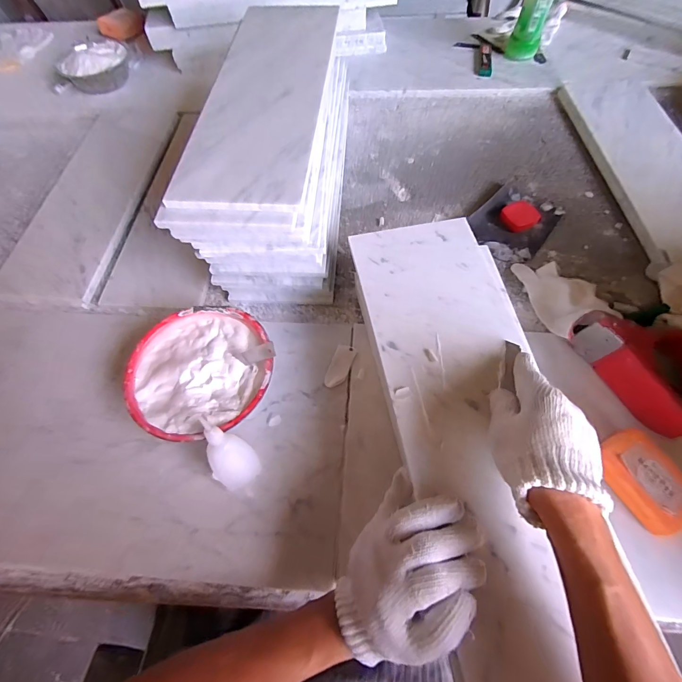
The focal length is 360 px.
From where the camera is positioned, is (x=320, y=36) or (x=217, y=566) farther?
(x=320, y=36)

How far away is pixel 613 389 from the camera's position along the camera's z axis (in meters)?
0.43

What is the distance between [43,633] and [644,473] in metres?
1.53

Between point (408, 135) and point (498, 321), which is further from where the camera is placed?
point (408, 135)

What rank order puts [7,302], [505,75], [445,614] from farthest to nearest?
[505,75] > [7,302] > [445,614]

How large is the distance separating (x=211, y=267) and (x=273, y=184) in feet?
0.48

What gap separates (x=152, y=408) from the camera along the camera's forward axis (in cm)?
41.0

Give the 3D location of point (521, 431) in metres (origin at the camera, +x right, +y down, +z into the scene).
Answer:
(0.137, 0.069, 0.275)

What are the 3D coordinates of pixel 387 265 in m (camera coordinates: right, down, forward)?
(0.056, -0.090, 0.429)

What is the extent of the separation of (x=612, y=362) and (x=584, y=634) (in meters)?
0.31

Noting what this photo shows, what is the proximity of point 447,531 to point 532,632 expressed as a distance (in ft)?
0.29

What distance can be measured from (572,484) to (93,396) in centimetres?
54.0

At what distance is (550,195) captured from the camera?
2.003 feet

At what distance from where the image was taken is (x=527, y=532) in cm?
30.1

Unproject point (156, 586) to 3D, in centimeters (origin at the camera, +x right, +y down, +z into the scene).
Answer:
(-19.5, 25.9, 38.2)

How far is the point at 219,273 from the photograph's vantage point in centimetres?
48.1

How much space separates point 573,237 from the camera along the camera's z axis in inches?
22.34

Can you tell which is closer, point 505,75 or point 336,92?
point 336,92

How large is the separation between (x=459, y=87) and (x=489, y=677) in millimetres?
947

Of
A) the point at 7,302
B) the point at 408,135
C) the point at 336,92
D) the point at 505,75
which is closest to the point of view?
the point at 7,302

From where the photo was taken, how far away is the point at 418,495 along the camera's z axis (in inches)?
12.64

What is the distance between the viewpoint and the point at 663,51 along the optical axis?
2.639 ft

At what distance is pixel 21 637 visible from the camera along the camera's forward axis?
102.5cm
